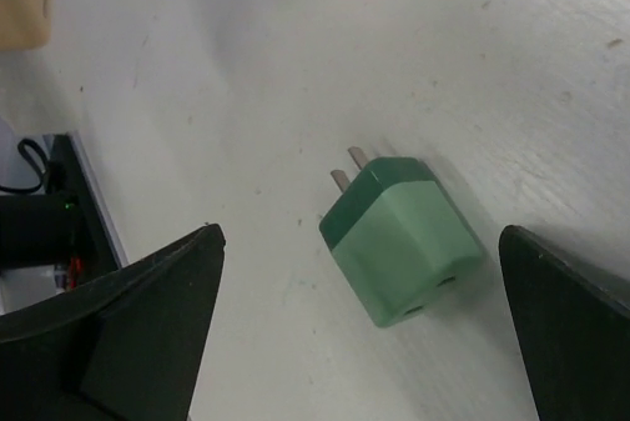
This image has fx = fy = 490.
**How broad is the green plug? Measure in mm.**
44 millimetres

